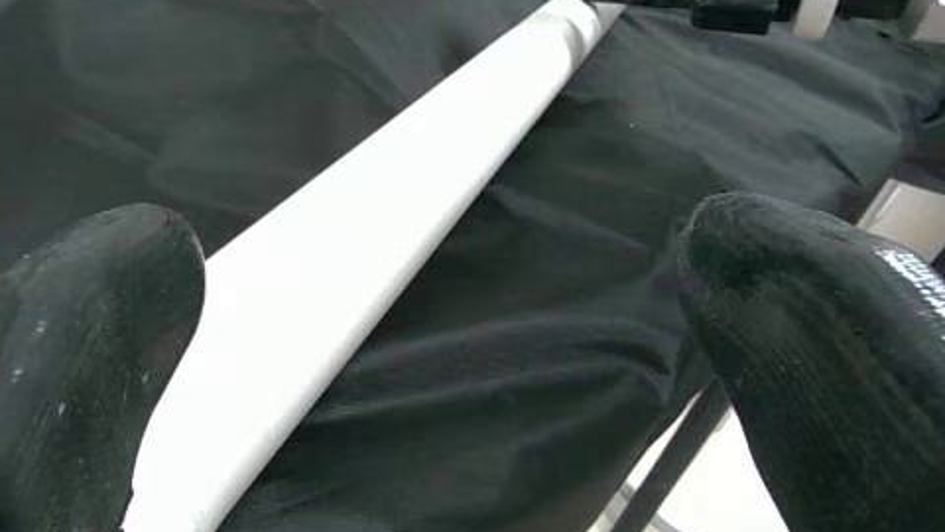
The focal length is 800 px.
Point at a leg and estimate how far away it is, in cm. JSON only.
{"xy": [382, 196], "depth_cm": 18.4}
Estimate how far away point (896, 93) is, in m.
0.360
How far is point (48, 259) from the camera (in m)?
0.073
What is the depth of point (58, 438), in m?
0.061
